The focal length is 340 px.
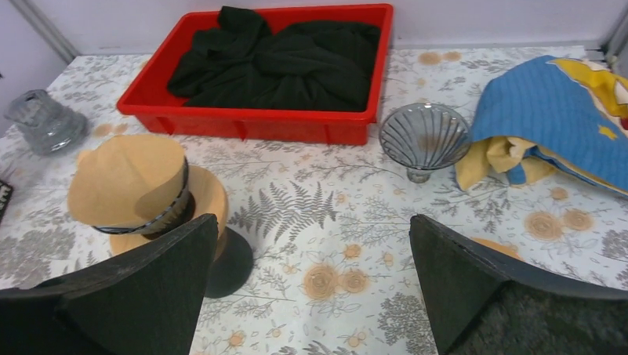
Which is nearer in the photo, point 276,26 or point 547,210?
point 547,210

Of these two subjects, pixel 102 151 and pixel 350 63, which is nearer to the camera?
pixel 102 151

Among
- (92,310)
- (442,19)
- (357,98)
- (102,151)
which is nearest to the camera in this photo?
(92,310)

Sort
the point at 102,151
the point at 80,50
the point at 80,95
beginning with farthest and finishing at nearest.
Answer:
the point at 80,50 > the point at 80,95 > the point at 102,151

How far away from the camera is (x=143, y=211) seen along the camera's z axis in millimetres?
261

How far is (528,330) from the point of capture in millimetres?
66

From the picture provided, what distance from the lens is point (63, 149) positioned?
644mm

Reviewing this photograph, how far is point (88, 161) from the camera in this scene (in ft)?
0.972

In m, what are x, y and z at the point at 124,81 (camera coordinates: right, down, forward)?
(-0.418, -0.211, 0.745)

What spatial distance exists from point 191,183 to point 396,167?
28.6 cm

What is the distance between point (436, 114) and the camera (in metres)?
0.442

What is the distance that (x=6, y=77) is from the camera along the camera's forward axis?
74.9 centimetres

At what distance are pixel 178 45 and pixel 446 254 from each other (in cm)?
71.5

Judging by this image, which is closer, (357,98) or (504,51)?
(357,98)

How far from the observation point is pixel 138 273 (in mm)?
84

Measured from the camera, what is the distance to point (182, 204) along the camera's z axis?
0.295 metres

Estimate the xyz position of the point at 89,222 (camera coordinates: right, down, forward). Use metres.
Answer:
(-0.173, 0.035, 0.259)

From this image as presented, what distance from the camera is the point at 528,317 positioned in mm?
66

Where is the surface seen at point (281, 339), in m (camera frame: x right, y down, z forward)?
(-0.037, 0.186, 0.384)

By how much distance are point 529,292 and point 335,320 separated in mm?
350

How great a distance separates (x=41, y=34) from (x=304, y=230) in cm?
84.1

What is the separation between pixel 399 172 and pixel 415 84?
0.632ft

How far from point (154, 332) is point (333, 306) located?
329 millimetres
